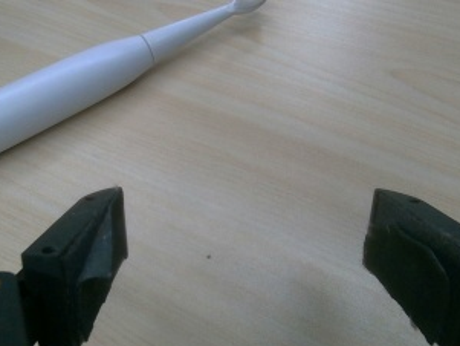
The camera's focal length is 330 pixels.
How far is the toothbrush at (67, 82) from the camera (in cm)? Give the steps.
True span: about 2.5 cm
Endpoints: (58, 62), (81, 109)
Span in pixels = sqrt((81 - 58)^2 + (109 - 62)^2) = 52 px
Depth = focal length * true span / span in pixels = 330 * 2.5 / 52 = 15.9 cm
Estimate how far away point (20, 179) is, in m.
0.16
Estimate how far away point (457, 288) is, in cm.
6.5
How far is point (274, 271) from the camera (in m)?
0.13
